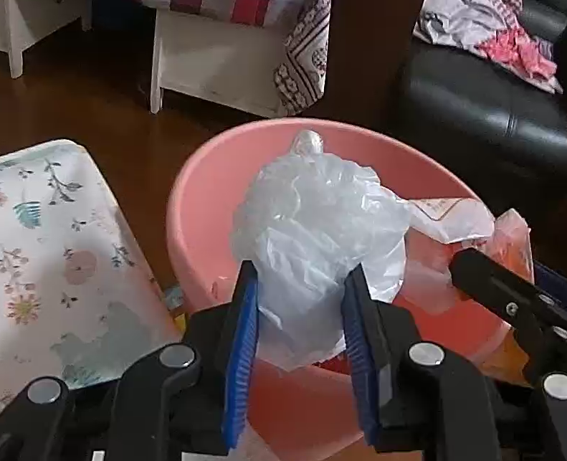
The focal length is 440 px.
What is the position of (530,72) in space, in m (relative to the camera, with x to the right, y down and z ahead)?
(0.622, -0.378, 0.930)

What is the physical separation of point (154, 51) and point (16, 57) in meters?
0.52

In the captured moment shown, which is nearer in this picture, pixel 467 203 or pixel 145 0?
pixel 467 203

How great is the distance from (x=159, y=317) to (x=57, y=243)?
0.274 feet

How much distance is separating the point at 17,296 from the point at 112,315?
60 mm

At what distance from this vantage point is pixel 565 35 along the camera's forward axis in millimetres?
1035

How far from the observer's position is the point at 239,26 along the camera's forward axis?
0.94m

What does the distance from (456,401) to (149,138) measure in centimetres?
111.7

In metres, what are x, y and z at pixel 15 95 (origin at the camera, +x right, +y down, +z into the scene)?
(-0.805, -0.367, 1.095)

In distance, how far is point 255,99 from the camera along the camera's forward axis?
1082 millimetres

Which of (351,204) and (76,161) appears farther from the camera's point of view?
(76,161)

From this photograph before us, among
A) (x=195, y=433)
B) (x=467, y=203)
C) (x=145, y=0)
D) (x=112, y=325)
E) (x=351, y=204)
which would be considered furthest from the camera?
(x=145, y=0)

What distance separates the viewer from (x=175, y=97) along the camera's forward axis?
4.030ft

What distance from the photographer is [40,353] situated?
0.662ft

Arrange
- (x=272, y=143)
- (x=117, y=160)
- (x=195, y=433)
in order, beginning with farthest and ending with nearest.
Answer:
(x=117, y=160) > (x=272, y=143) > (x=195, y=433)

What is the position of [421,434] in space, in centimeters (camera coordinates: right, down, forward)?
(2.3, 3.7, 6.9)

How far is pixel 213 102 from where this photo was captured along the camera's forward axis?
48.88 inches

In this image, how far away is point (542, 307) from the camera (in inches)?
5.30

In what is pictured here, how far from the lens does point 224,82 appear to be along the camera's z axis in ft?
3.53

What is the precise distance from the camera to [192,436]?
0.07 m

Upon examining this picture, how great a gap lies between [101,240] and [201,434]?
204 millimetres

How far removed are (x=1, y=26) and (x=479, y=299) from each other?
1.44 metres

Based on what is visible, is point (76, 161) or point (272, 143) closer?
point (76, 161)
